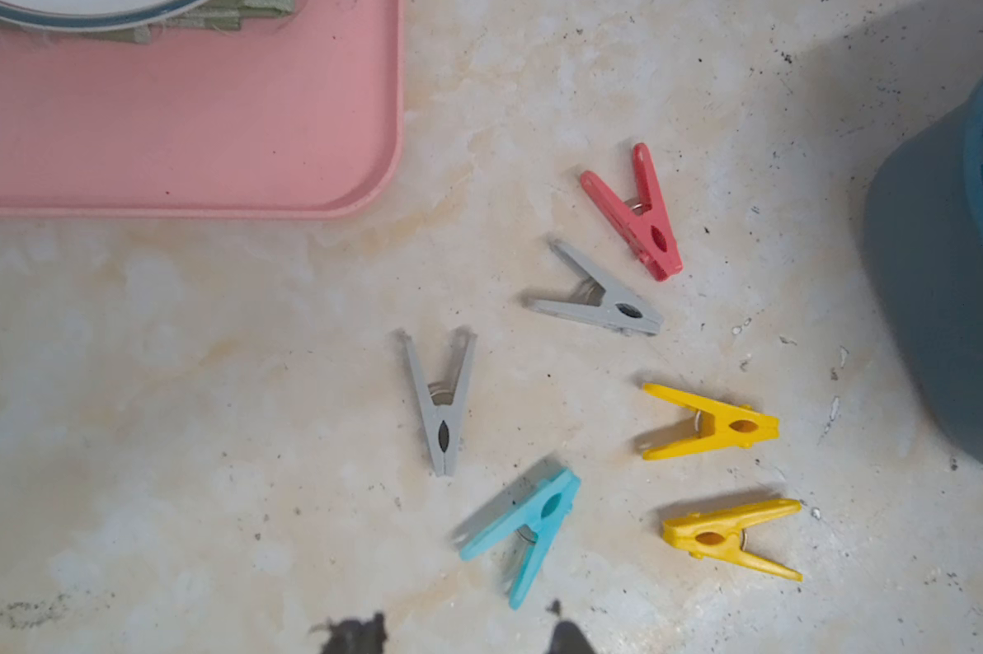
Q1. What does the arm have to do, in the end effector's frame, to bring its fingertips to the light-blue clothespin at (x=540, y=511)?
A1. right 4.0 cm; down 7.7 cm; forward 10.4 cm

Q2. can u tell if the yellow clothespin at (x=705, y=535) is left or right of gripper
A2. right

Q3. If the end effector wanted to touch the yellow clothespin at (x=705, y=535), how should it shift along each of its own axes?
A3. right 10.9 cm; down 8.9 cm; forward 10.4 cm

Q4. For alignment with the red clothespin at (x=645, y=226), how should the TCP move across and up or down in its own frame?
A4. right 8.7 cm; up 1.5 cm

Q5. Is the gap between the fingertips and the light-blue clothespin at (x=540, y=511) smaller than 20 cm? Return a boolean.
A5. true

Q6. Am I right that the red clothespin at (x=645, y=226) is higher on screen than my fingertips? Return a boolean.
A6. true

